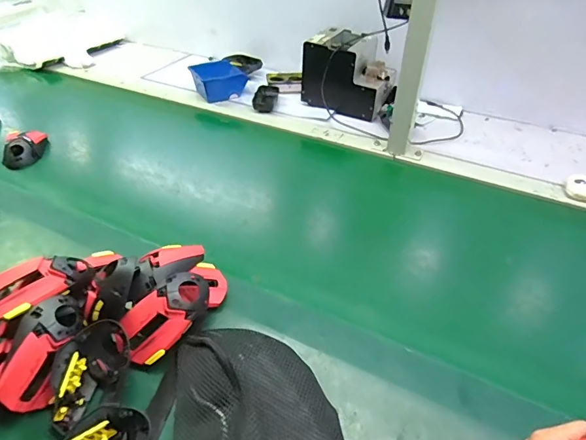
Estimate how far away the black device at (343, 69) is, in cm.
94.7
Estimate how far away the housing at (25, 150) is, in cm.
81.8
